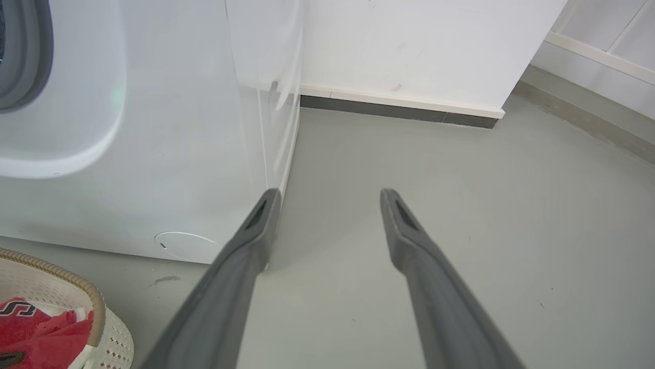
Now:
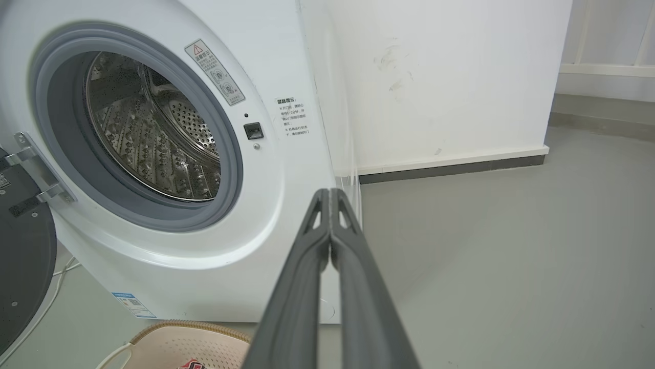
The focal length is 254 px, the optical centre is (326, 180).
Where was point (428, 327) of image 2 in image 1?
[336, 281]
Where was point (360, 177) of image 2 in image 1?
[302, 97]
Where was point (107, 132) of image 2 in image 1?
out of view
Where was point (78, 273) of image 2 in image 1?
out of view
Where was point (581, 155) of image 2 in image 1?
[528, 128]
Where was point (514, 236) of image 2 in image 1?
[447, 197]
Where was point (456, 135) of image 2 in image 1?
[422, 72]
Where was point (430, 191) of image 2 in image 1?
[376, 131]
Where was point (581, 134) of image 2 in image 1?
[533, 108]
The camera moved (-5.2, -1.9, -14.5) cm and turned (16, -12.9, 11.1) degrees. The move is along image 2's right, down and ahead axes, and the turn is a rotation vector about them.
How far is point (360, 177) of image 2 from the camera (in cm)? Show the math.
Same point in image 1: (302, 97)
Lens distortion: small
With the camera's turn undone = (302, 97) rotated by (-16, 12.9, -11.1) degrees = (351, 171)
Disparity in x = 351 - 360 = -9 px, too small to triangulate
Depth by eye ~ 103.7 cm
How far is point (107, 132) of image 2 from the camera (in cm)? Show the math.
Same point in image 1: out of view, so can't triangulate
Depth by eye ~ 51.4 cm
